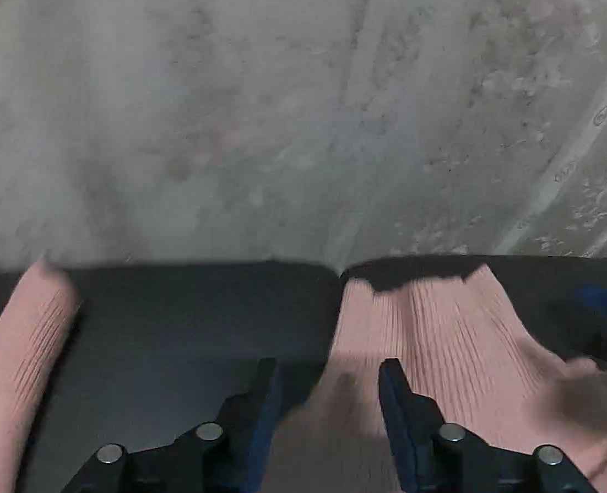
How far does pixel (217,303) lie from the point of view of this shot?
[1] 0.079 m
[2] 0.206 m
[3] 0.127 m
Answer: 2
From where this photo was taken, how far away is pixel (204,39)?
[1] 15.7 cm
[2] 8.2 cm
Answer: 1
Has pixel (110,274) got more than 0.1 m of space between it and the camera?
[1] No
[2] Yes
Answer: 2
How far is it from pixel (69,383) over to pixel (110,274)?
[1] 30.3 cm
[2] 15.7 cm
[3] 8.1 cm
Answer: 3
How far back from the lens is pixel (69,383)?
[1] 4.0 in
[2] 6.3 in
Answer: 2
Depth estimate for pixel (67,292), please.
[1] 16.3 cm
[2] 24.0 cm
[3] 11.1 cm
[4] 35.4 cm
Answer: 1
